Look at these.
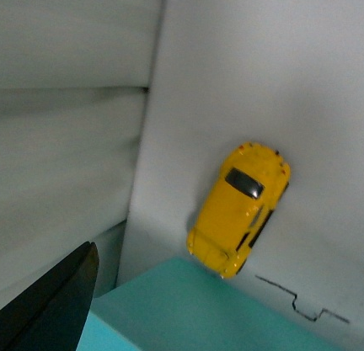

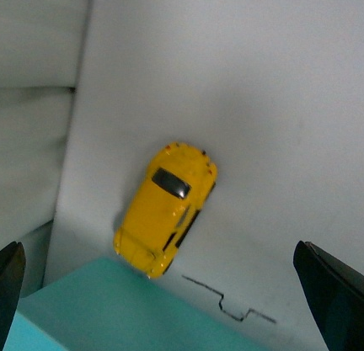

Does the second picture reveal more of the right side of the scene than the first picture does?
yes
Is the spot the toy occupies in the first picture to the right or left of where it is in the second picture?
right
